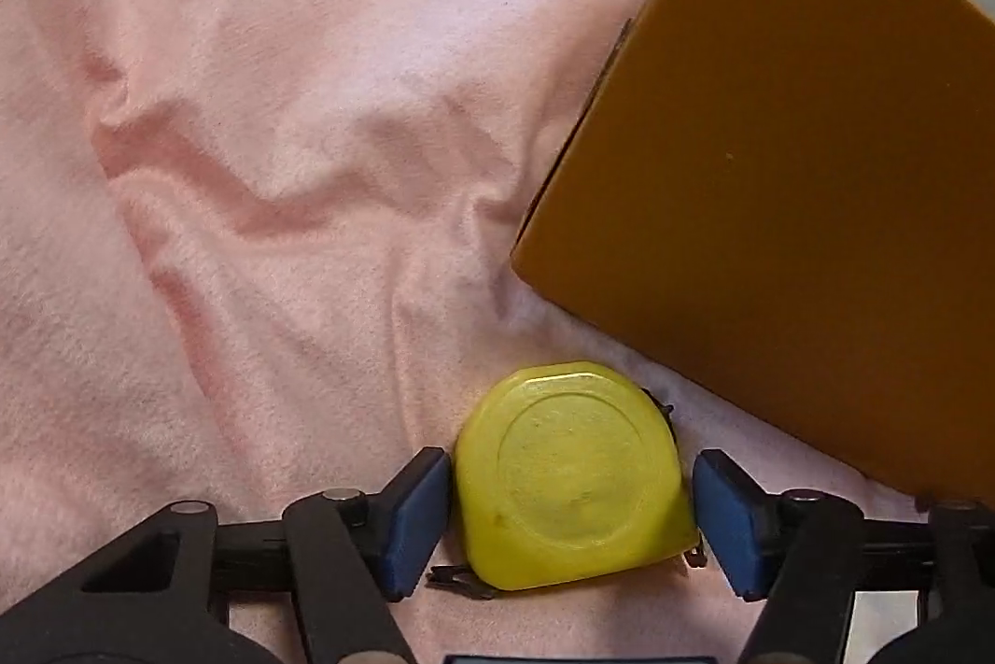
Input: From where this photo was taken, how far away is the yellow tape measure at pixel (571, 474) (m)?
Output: 0.137 m.
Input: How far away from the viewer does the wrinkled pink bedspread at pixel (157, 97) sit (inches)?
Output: 5.6 in.
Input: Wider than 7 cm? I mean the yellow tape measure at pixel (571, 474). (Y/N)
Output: N.
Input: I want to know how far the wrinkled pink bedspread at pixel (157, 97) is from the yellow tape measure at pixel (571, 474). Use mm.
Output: 131 mm.
